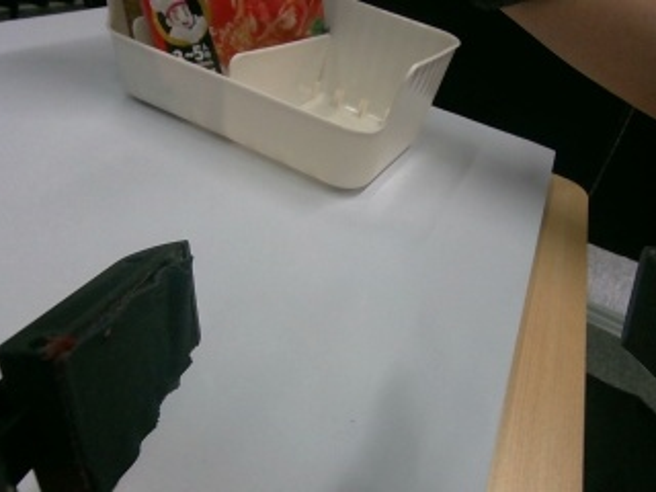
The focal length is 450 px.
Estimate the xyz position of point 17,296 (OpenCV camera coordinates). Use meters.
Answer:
(-0.134, 0.022, 0.206)

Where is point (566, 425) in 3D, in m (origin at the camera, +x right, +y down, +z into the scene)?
(0.124, 0.093, 0.219)

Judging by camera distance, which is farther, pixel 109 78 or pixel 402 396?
pixel 109 78

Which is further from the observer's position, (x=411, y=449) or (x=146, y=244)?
(x=146, y=244)

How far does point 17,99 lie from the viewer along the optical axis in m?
0.332

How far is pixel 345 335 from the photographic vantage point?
0.217 meters

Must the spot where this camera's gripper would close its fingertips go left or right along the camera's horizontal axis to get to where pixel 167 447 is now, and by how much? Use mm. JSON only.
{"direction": "left", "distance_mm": 78}

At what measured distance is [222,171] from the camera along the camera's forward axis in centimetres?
30.6

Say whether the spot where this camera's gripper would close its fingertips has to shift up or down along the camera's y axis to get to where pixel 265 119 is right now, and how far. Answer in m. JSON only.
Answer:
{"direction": "up", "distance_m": 0.090}

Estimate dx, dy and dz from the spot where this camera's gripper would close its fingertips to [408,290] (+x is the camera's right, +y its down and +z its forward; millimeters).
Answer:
(26, 17, 136)

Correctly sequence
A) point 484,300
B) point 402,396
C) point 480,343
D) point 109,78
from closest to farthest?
1. point 402,396
2. point 480,343
3. point 484,300
4. point 109,78

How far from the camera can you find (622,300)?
1.189m

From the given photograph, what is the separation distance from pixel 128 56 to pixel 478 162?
0.941ft

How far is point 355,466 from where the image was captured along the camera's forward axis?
0.557 ft

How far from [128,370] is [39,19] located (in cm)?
50.9

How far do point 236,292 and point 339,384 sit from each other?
0.230 feet

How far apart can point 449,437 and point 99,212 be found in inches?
8.48

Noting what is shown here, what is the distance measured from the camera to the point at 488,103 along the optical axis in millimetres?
538

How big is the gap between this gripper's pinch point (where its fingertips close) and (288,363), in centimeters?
10.5

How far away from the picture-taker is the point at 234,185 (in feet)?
0.971

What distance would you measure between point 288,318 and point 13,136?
0.723 feet

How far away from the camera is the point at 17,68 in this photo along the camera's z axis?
0.367m

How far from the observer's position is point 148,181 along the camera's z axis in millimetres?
284

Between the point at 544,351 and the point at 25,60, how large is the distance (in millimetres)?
445

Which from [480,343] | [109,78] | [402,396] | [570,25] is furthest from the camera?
[109,78]

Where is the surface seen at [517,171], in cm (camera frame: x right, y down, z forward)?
(17.1, -6.8, 38.7)

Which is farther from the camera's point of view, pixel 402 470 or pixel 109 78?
pixel 109 78
